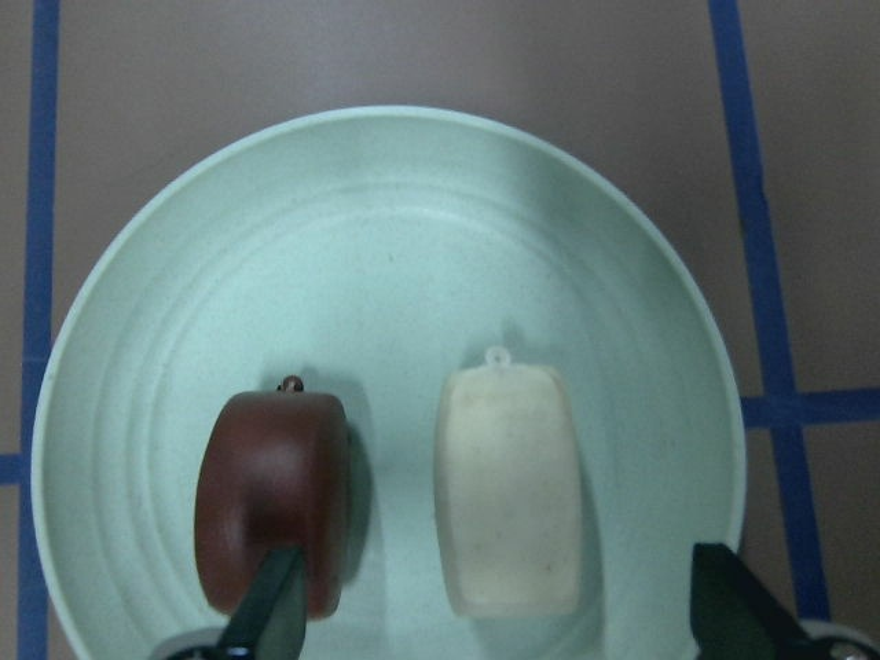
Input: width of the cream-white bun at (509,487)? (Unit: cm)
Output: 3.7
Input: Which one's nearer, the pale green plate or the reddish-brown bun at (277,497)?
Output: reddish-brown bun
Input: length the cream-white bun at (509,487) please
(Unit: cm)
Output: 7.9
Input: I'm wondering how far the reddish-brown bun at (277,497) is from the cream-white bun at (509,487). (Unit: cm)
Output: 5.9
